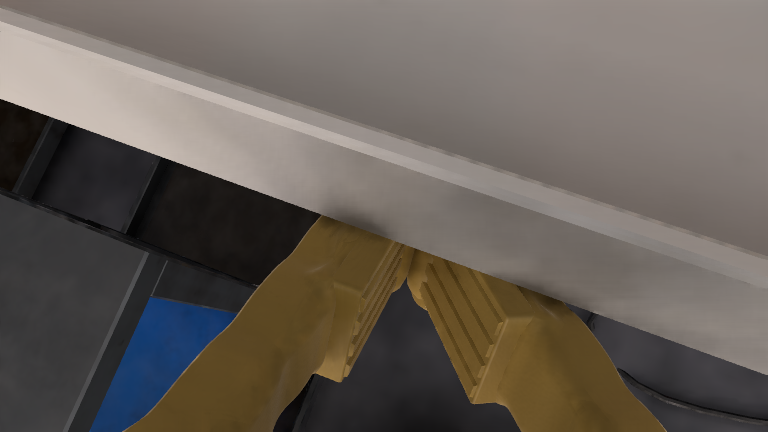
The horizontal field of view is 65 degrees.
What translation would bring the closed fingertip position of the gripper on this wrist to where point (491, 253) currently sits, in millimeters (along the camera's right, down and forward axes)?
(10, 4, -42)

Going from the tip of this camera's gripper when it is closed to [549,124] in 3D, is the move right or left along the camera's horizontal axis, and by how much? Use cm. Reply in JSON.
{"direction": "right", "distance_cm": 2.3}

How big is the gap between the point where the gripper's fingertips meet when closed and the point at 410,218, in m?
0.042

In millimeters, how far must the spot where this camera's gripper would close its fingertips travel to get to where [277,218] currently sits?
1000

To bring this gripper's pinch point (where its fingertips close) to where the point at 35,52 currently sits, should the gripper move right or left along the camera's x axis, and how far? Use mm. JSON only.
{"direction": "left", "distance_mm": 59}

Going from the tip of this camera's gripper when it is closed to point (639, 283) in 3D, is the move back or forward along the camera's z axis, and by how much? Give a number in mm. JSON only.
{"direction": "back", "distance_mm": 54}

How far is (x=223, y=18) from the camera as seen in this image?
120mm

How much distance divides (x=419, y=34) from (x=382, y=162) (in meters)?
0.048

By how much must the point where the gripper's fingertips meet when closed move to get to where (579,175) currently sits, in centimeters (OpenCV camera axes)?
(2.7, -0.9, -3.1)

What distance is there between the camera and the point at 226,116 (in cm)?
8.4

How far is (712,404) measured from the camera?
1006 millimetres

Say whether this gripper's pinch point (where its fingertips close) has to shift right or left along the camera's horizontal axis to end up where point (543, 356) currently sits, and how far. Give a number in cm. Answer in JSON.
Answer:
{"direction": "right", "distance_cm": 1.8}

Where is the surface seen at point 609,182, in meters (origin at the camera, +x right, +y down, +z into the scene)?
(0.039, -0.006, 0.104)

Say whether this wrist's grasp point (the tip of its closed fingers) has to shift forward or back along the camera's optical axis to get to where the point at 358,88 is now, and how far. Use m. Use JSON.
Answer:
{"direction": "back", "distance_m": 0.023}

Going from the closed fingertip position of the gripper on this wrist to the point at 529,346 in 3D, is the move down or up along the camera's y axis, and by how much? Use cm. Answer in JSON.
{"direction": "down", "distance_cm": 1.9}

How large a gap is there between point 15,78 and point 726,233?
12.5 cm

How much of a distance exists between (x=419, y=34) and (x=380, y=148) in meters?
0.049

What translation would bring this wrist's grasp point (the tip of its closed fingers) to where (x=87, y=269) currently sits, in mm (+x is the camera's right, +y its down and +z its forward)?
(-202, 33, 259)

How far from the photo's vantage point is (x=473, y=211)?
8.1 centimetres

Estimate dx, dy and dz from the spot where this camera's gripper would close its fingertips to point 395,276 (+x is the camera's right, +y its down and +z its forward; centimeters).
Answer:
(-0.5, 1.1, -1.2)
